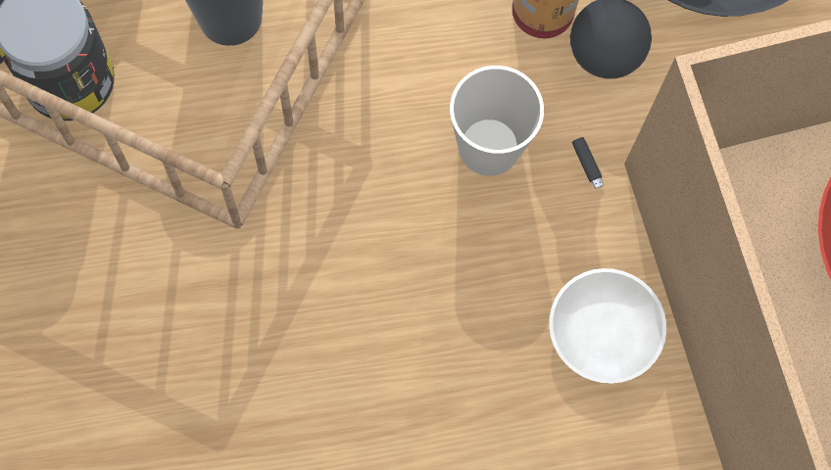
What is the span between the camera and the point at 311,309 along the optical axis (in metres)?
1.174

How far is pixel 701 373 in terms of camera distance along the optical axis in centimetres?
113.9

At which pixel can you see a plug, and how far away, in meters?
(588,162), 1.207 meters

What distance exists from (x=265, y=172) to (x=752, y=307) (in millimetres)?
419

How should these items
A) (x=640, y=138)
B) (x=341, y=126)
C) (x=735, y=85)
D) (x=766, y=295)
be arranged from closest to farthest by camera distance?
(x=766, y=295) < (x=735, y=85) < (x=640, y=138) < (x=341, y=126)

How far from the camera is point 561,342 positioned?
1158 millimetres

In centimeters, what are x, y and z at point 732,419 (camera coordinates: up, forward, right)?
(-13.6, 108.5, 23.4)

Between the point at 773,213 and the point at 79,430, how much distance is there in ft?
1.911

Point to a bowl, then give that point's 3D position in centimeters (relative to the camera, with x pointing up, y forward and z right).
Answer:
(608,325), at (-7.2, 117.1, 15.4)

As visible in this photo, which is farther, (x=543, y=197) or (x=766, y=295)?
(x=543, y=197)

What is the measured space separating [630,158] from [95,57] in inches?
17.06

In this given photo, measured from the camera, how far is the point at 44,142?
3.968 feet

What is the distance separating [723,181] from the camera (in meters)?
0.979

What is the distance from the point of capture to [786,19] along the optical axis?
125.6cm

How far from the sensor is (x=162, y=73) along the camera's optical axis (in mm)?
1229

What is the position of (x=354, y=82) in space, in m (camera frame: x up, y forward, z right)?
(0.128, 1.231, -0.051)

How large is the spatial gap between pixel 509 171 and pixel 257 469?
0.316m

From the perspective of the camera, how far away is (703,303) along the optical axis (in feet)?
3.562

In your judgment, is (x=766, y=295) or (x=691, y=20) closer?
(x=766, y=295)
